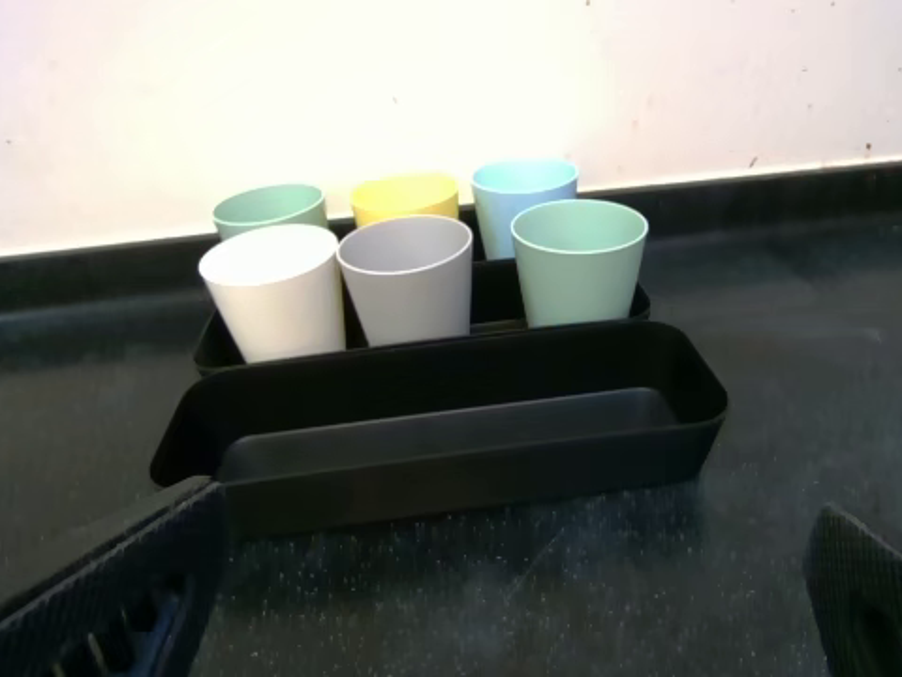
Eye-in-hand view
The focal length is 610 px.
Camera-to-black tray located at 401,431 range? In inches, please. About 13.3 inches from the camera.
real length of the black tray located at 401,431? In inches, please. Approximately 10.4 inches.
